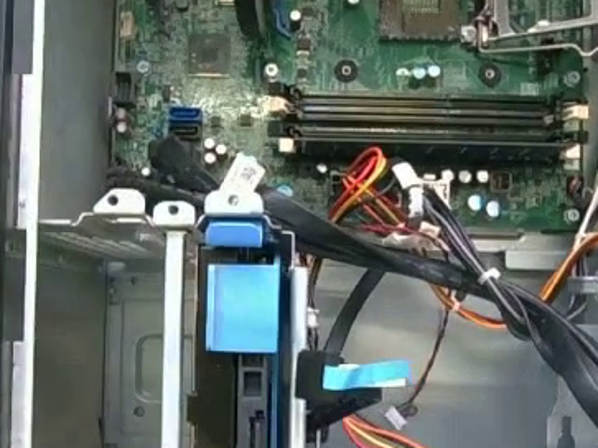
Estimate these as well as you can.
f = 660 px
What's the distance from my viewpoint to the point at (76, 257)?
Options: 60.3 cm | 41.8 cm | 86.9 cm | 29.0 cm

29.0 cm

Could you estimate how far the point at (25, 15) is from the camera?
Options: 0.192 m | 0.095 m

0.192 m

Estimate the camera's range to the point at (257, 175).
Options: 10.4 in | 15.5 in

10.4 in

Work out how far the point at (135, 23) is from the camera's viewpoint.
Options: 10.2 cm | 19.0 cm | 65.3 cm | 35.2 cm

35.2 cm

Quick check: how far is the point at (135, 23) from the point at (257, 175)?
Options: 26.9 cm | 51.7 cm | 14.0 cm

14.0 cm

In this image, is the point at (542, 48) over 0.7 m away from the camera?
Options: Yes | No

No

